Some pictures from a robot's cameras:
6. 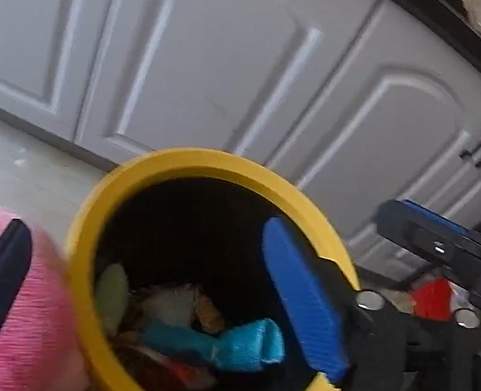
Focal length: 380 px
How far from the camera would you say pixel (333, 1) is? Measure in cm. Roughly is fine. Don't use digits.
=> fifty-two centimetres
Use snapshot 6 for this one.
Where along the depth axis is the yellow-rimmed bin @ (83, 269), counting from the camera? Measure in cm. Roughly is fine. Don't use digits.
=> twenty-four centimetres
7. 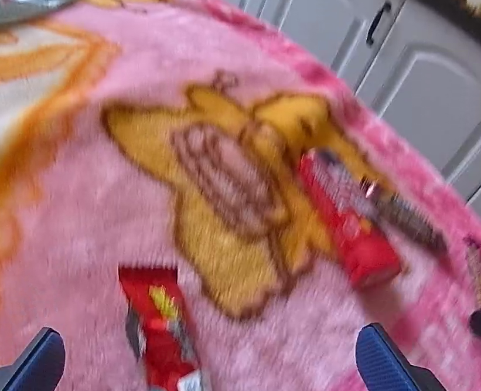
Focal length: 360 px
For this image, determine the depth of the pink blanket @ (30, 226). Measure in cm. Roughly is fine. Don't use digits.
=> fifteen centimetres
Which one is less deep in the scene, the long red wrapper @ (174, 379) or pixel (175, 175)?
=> the long red wrapper @ (174, 379)
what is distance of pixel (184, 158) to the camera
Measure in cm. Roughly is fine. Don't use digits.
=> twenty-two centimetres
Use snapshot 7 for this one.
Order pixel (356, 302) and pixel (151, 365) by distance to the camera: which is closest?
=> pixel (151, 365)
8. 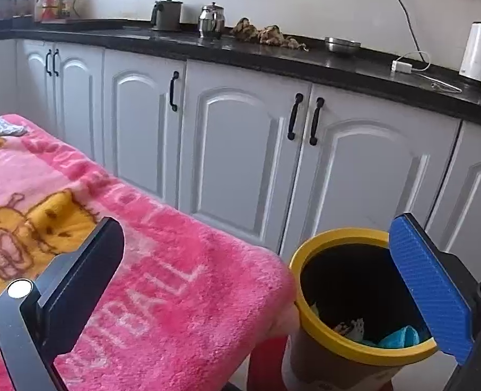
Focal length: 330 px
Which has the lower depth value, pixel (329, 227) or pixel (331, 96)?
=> pixel (331, 96)
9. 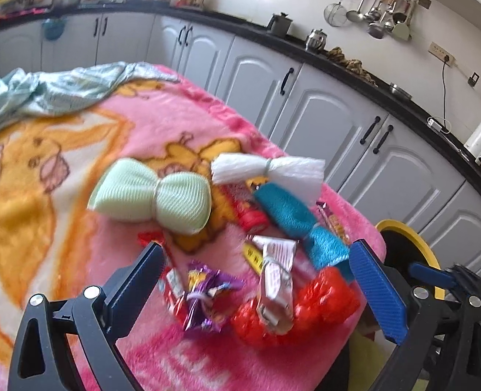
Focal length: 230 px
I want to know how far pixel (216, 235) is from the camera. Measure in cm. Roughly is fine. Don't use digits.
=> twenty-six centimetres
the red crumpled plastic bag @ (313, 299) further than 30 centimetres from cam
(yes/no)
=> no
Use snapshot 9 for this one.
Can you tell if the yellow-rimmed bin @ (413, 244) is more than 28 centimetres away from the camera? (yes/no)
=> yes
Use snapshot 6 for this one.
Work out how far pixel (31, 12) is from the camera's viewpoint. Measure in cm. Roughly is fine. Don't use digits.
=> fifty-five centimetres
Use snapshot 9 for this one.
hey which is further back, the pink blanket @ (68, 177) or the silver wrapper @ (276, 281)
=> the pink blanket
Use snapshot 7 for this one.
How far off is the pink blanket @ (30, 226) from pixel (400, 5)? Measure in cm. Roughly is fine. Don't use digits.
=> eighty-eight centimetres
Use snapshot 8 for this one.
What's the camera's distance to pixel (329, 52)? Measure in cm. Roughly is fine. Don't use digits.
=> one hundred ten centimetres
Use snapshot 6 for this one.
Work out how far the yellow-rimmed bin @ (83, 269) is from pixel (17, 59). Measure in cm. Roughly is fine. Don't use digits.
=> sixty-one centimetres
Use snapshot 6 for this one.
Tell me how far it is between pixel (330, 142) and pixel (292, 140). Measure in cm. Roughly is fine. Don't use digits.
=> seven centimetres
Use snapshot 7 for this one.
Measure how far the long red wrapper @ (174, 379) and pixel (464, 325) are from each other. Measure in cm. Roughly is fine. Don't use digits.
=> twenty centimetres
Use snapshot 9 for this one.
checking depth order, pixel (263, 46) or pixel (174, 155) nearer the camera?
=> pixel (174, 155)
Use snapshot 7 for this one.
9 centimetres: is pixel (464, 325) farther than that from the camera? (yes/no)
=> yes
